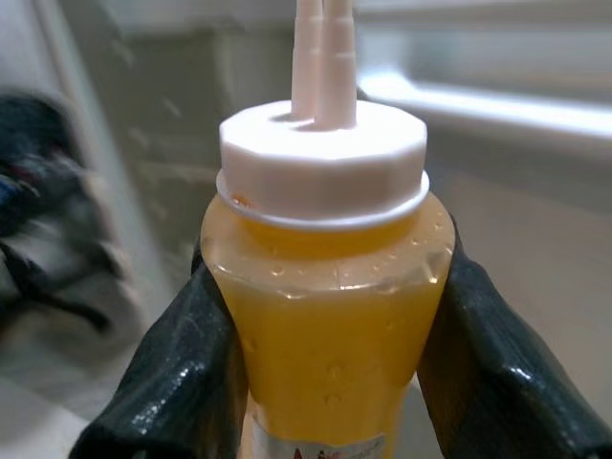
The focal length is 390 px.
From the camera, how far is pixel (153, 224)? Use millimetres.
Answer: Approximately 654mm.
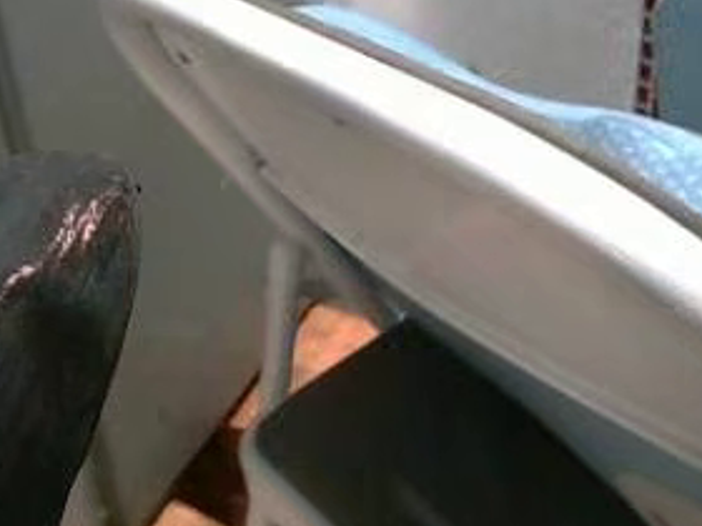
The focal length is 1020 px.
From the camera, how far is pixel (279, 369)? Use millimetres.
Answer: Approximately 669mm.
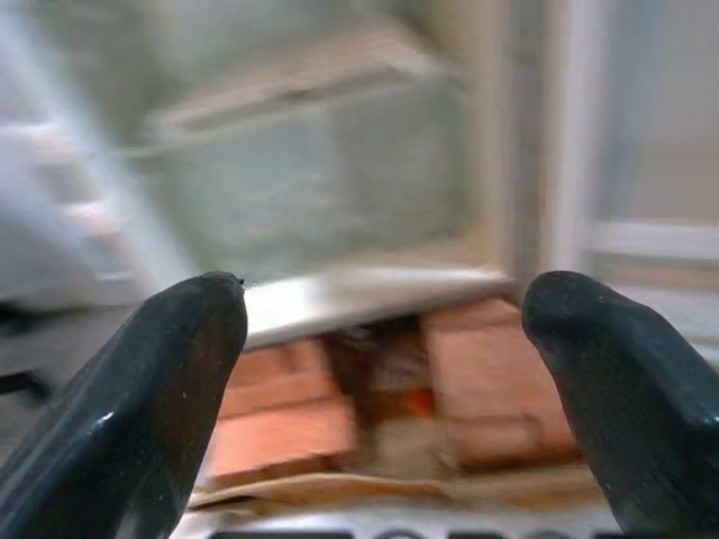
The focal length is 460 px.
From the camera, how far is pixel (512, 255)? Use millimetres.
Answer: Approximately 512mm.
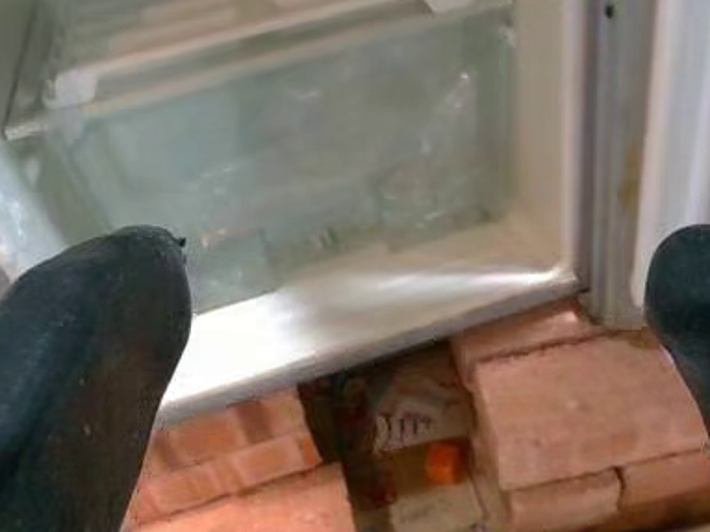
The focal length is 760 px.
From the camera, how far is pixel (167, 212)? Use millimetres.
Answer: Approximately 604mm.
